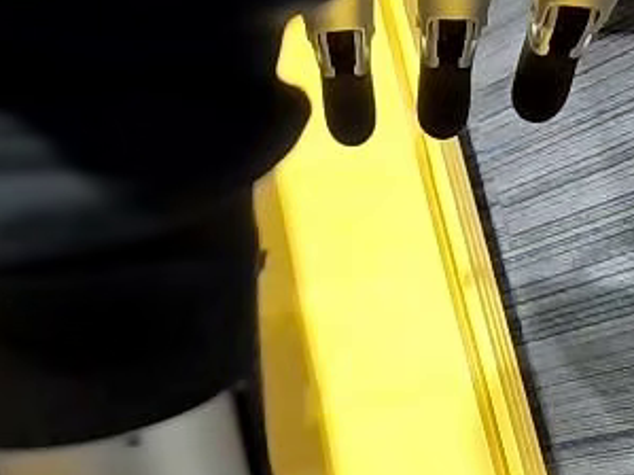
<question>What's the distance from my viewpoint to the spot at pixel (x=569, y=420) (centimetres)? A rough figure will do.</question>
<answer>The distance from the camera to the spot at pixel (x=569, y=420) is 54 cm.</answer>
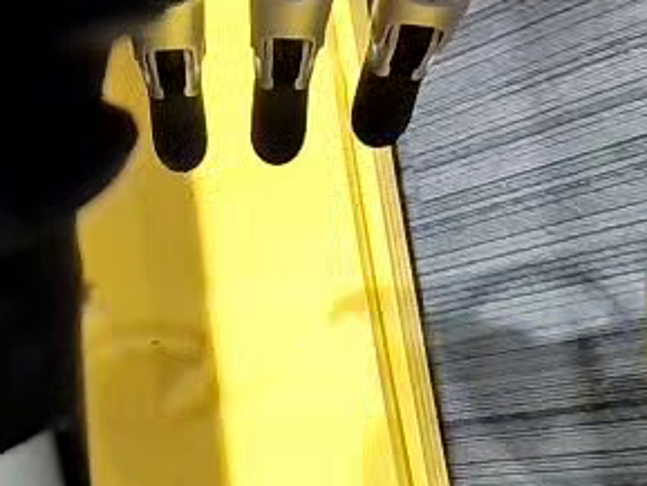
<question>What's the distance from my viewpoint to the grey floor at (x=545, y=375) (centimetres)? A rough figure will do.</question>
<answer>The distance from the camera to the grey floor at (x=545, y=375) is 55 cm.</answer>
